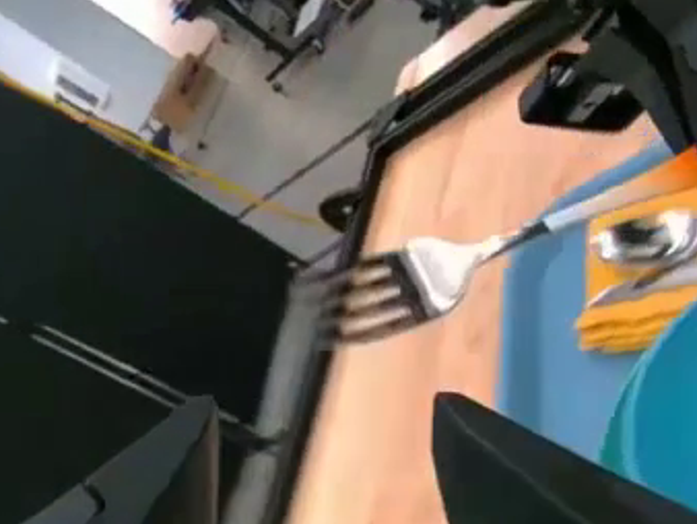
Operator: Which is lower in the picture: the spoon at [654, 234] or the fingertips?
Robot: The fingertips are lower in the picture.
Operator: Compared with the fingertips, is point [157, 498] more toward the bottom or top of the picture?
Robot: Point [157, 498] is closer to the bottom edge than the fingertips.
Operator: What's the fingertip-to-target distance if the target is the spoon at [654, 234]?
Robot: Something like 392 mm.
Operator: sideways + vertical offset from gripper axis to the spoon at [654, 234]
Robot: Shift 237 mm right and 47 mm down.
